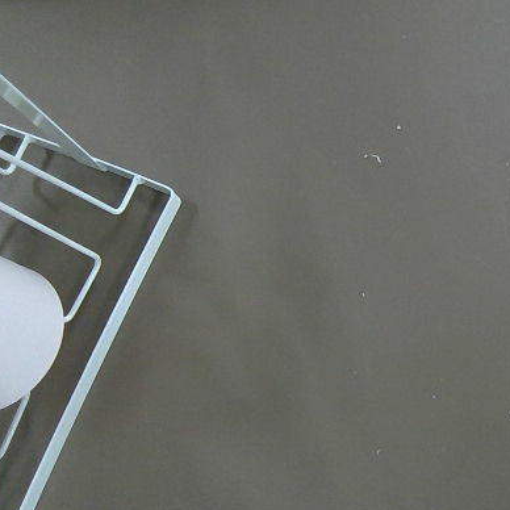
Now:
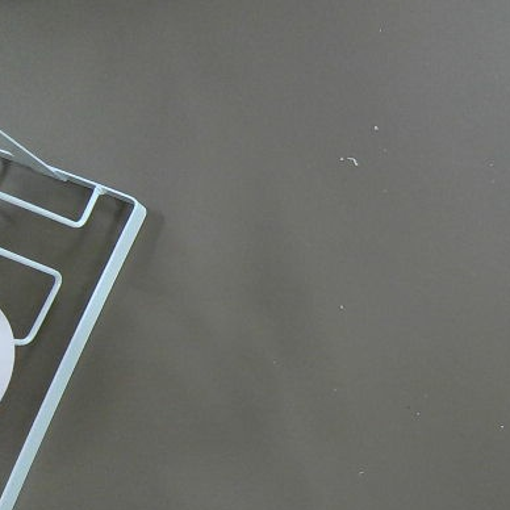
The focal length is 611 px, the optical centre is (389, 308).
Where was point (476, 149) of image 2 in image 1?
[493, 149]
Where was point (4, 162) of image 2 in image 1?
[48, 152]
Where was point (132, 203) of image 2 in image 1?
[167, 193]
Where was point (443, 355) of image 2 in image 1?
[459, 342]
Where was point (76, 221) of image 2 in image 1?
[116, 208]
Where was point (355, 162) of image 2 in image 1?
[378, 159]
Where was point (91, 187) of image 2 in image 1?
[130, 177]
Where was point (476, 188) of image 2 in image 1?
[492, 186]
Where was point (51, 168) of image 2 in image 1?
[94, 159]
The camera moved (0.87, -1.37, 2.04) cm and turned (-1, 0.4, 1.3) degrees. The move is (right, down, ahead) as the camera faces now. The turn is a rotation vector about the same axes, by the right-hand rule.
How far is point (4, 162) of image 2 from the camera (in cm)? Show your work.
Same point in image 1: (48, 152)
Lens distortion: small
Corrected for the turn = (48, 152) rotated by (1, -0.4, -1.3) degrees = (37, 148)
Disparity in x = 37 − 4 = 33 px
Pixels from centre = 37 − 389 = -352 px
Depth = (focal length × move right − pixels from centre × move ahead) ÷ disparity = (611 × 0.87 − (-352) × 2.04) ÷ 33 = (531.57 − (-718.08)) ÷ 33 = 1249.65 ÷ 33 = 37.9 cm
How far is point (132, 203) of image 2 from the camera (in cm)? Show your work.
Same point in image 1: (167, 193)
Lens distortion: small
Corrected for the turn = (167, 193) rotated by (1, -0.4, -1.3) degrees = (159, 187)
Disparity in x = 159 − 132 = 27 px
Pixels from centre = 159 − 389 = -230 px
Depth = (focal length × move right − pixels from centre × move ahead) ÷ disparity = (611 × 0.87 − (-230) × 2.04) ÷ 27 = (531.57 − (-469.2)) ÷ 27 = 1000.77 ÷ 27 = 37.1 cm
